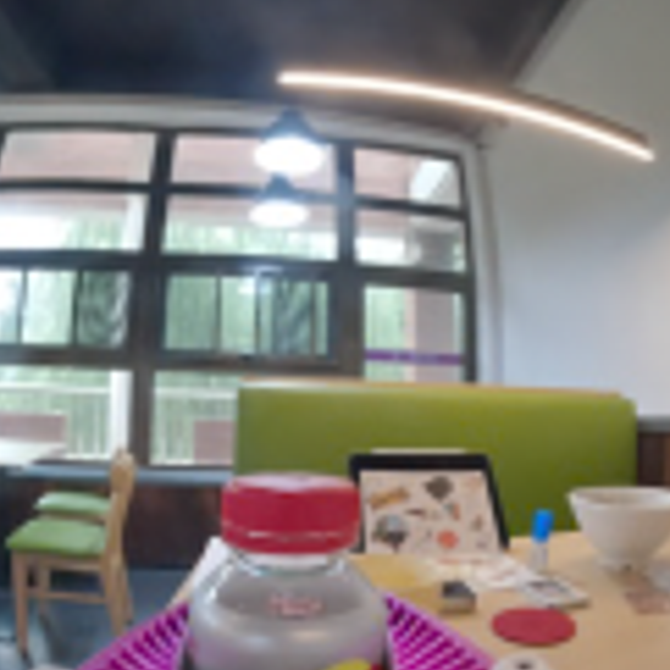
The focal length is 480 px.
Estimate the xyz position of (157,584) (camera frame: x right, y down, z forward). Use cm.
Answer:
(-97.3, 136.3, 229.6)

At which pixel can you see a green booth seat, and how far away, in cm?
[357,429], 133.7 cm

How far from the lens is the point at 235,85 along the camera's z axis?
3.000 m

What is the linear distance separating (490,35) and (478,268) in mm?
1734

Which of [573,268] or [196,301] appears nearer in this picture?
[573,268]

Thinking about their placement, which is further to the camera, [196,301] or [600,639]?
[196,301]

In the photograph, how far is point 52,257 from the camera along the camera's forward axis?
113.12 inches

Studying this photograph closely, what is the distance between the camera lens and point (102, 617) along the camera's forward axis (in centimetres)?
179.5

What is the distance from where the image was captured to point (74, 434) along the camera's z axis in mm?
2816

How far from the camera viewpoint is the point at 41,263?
2.840m

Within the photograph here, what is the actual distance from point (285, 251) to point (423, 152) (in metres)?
1.411

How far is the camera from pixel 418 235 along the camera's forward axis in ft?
11.763

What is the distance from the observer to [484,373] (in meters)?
3.369

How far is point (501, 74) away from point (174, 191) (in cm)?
240.6

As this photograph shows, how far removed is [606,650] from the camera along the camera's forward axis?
1.011 ft

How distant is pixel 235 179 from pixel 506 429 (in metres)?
2.731

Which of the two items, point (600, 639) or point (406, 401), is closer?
point (600, 639)

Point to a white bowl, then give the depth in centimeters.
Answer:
(628,523), 49.9 centimeters

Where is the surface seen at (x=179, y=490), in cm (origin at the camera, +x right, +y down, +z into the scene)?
(-90.6, 89.5, 262.9)
